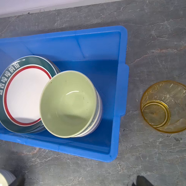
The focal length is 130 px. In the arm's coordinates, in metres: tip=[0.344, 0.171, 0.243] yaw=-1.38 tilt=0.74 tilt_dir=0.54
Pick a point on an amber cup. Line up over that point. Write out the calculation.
Amber cup: pixel (169, 107)
Spot straight below the gripper: (102, 159)
Gap right in the picture ≈ 0.142 m
Gap up in the picture ≈ 0.097 m
Picture right, in the arm's axes = (cos(yaw), sin(yaw)) = (cos(-1.38), sin(-1.38)) = (0.190, -0.982)
Picture up, in the arm's axes = (-sin(yaw), cos(yaw)) = (0.982, 0.190)
Move = gap right × picture right + gap up × picture up = 0.142 × (0.190, -0.982) + 0.097 × (0.982, 0.190) = (0.122, -0.121) m
Goal = tip + move = (0.344, 0.171) + (0.122, -0.121) = (0.466, 0.050) m
Distance to move = √(0.122² + (-0.121)²) = 0.172 m
Lined up before moving (within 0.02 m)? 0.172 ≥ 0.02, so no
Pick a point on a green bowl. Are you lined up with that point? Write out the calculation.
Green bowl: pixel (67, 103)
Spot straight below the gripper: (102, 159)
Gap right in the picture ≈ -0.072 m
Gap up in the picture ≈ 0.103 m
Picture right, in the arm's axes = (cos(yaw), sin(yaw)) = (cos(-1.38), sin(-1.38)) = (0.190, -0.982)
Picture up, in the arm's axes = (-sin(yaw), cos(yaw)) = (0.982, 0.190)
Move = gap right × picture right + gap up × picture up = -0.072 × (0.190, -0.982) + 0.103 × (0.982, 0.190) = (0.087, 0.090) m
Goal = tip + move = (0.344, 0.171) + (0.087, 0.090) = (0.431, 0.261) m
Distance to move = √(0.087² + 0.090²) = 0.125 m
Lined up (within 0.02 m)? 0.125 ≥ 0.02, so no
